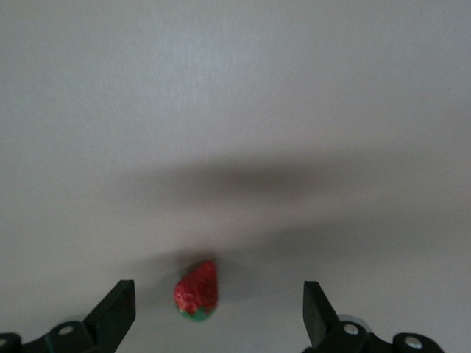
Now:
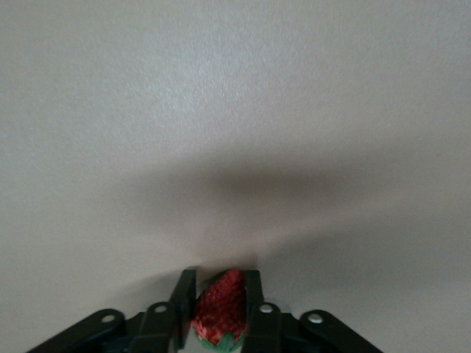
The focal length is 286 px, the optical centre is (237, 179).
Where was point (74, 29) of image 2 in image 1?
[97, 62]
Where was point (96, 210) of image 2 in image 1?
[97, 202]
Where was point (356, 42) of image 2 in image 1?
[307, 102]
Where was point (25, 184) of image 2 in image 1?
[42, 175]
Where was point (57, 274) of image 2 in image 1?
[59, 247]
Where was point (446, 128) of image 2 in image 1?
[364, 172]
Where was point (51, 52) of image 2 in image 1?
[76, 77]
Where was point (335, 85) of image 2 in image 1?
[288, 131]
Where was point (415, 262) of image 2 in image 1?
[333, 265]
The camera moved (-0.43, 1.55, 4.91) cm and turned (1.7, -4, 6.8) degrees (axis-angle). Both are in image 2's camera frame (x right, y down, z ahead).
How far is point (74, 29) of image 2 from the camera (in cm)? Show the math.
Match in image 1: (97, 62)
Lens distortion: small
With the camera's turn undone = (97, 62) rotated by (-1.7, 4, -6.8) degrees = (111, 91)
Shift in y = 91 − 29 = 62 px
Pixels from centre = 91 − 179 = -88 px
Depth = (focal length × move down − pixels from centre × move ahead) / shift = (286 × 1.55 − (-88) × 4.91) / 62 = (443.3 − (-432.08)) / 62 = 875.38 / 62 = 14.1 cm
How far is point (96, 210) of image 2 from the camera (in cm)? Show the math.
Match in image 1: (97, 202)
Lens distortion: small
With the camera's turn undone = (97, 202) rotated by (-1.7, 4, -6.8) degrees = (125, 225)
Shift in x = 125 − 96 = 29 px
Pixels from centre = 125 − 237 = -112 px
Depth = (focal length × move right − pixels from centre × move ahead) / shift = (286 × (-0.43) − (-112) × 4.91) / 29 = (-122.98 − (-549.92)) / 29 = 426.94 / 29 = 14.7 cm
